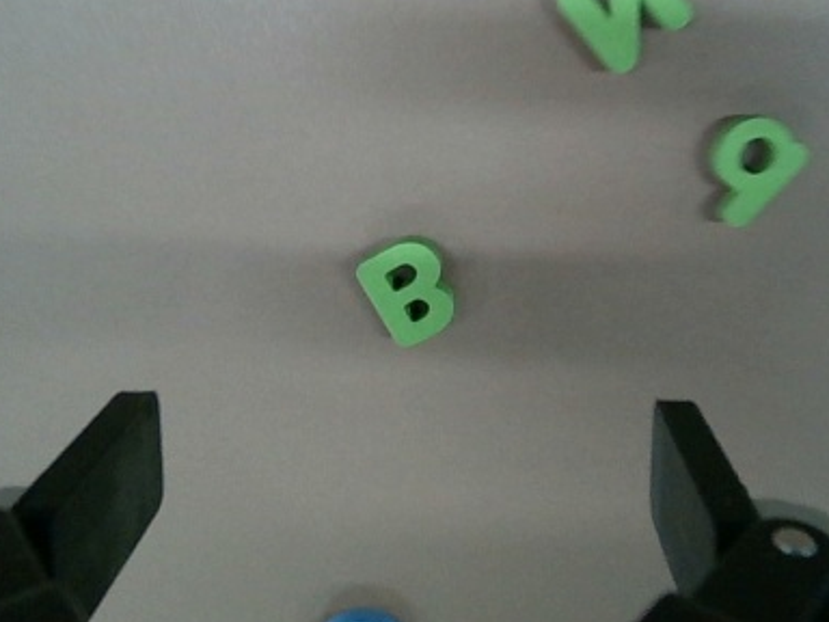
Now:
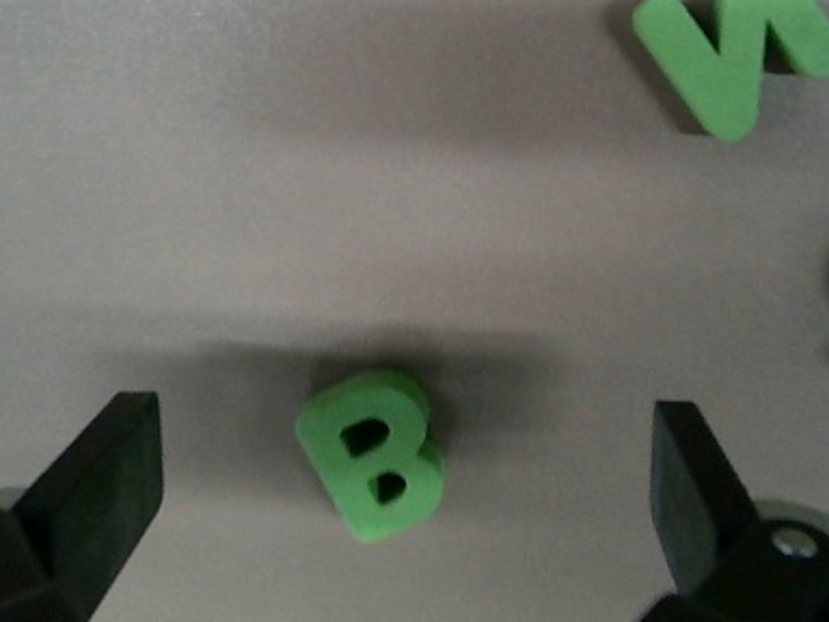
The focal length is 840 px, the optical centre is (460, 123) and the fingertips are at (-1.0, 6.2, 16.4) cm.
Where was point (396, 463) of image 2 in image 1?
[421, 293]
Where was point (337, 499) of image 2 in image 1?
[385, 319]
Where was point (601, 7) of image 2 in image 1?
out of view
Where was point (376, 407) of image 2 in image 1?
[407, 256]
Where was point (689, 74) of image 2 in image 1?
[594, 34]
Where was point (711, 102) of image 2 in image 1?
[609, 50]
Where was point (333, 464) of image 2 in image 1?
[381, 296]
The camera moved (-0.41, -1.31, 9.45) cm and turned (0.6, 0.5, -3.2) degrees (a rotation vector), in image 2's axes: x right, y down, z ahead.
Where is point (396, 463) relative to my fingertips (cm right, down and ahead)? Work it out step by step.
Match in image 1: (421, 293)
Lens distortion: small
With the camera's turn undone = (421, 293) rotated by (-0.6, -0.5, 3.2) degrees = (404, 300)
Disparity in y = 300 − 463 = -163 px
Pixels from centre = 300 − 123 = 177 px
Depth = (focal length × move down − pixels from centre × move ahead) / disparity = (840 × (-1.31) − 177 × 9.45) / (-163) = (-1100.4 − 1672.65) / (-163) = -2773.05 / (-163) = 17.0 cm
Right of the camera = (x − centre x) × depth / focal length = (396 − 460) × 17.0 / 840 = -1.3 cm
Down from the camera = (y − centre y) × depth / focal length = (463 − 123) × 17.0 / 840 = 6.9 cm
Offset = (right, down, depth) − fingertips = (-1.3, 6.9, 17.0) − (-1.0, 6.2, 16.4) = (-0.3, 0.7, 0.6) cm
Between the fingers? maybe
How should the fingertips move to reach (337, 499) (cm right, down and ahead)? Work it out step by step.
Match in image 1: (385, 319)
Lens distortion: small
With the camera's turn undone = (385, 319) rotated by (-0.6, -0.5, 3.2) degrees = (366, 324)
Disparity in y = 324 − 499 = -175 px
Pixels from centre = 324 − 123 = 201 px
Depth = (focal length × move down − pixels from centre × move ahead) / disparity = (840 × (-1.31) − 201 × 9.45) / (-175) = (-1100.4 − 1899.45) / (-175) = -2999.85 / (-175) = 17.1 cm
Right of the camera = (x − centre x) × depth / focal length = (337 − 460) × 17.1 / 840 = -2.5 cm
Down from the camera = (y − centre y) × depth / focal length = (499 − 123) × 17.1 / 840 = 7.7 cm
Offset = (right, down, depth) − fingertips = (-2.5, 7.7, 17.1) − (-1.0, 6.2, 16.4) = (-1.5, 1.5, 0.7) cm
Between the fingers? maybe
